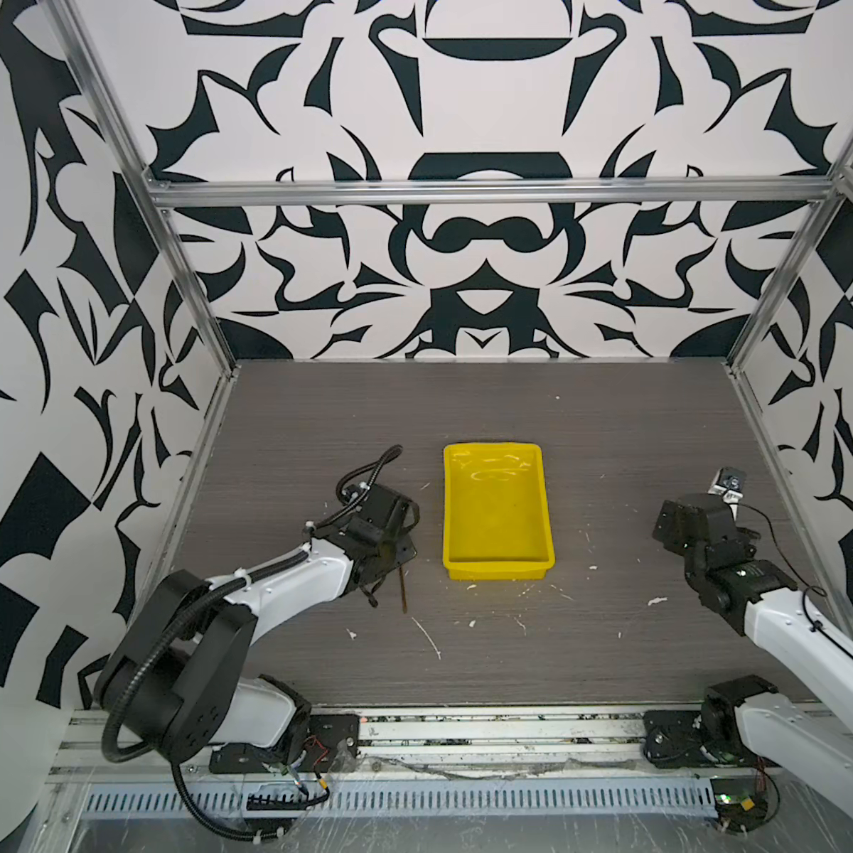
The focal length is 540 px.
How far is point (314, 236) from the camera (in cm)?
103.3
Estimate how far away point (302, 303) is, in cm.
118.2
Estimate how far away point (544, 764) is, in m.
0.743
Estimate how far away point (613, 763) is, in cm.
73.9
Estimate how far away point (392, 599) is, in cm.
89.3
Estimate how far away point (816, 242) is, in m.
1.017
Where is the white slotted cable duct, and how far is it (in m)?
(573, 795), 0.717 m
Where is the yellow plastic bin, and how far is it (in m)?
(497, 522), 0.971 m
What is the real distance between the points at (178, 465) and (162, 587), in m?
0.693
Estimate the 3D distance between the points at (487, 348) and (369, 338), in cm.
27.5
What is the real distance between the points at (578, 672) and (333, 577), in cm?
43.4
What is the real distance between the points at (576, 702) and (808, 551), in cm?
52.6
